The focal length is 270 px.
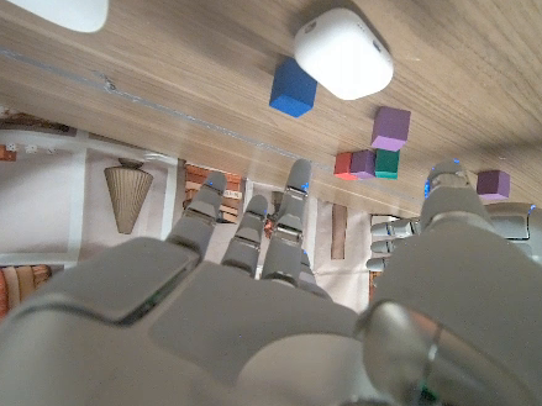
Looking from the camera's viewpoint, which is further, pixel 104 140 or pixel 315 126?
pixel 104 140

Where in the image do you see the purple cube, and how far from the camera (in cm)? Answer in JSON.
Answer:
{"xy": [390, 126], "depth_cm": 22.2}

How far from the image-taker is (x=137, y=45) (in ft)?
0.756

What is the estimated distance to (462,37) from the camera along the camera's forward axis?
141 millimetres

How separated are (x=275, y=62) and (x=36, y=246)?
0.543 meters

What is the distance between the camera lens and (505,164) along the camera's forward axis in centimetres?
27.5

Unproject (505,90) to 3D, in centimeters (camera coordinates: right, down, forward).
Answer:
(15.8, -7.0, 16.9)

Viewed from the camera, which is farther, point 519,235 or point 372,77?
point 519,235

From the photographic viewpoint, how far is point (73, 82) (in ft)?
1.100

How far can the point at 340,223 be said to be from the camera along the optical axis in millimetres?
769

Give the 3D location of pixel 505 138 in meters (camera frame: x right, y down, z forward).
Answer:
(0.214, -0.054, 0.227)

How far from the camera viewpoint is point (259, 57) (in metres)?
0.206

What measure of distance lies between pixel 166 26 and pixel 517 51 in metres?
0.217

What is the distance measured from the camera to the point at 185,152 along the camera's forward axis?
537mm

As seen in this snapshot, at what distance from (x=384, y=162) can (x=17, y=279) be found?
615 mm

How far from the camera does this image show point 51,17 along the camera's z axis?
17.8 cm

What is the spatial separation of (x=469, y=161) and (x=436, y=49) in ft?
0.619

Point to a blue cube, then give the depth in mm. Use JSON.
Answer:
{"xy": [293, 88], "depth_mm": 197}

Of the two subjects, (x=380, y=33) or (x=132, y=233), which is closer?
(x=380, y=33)
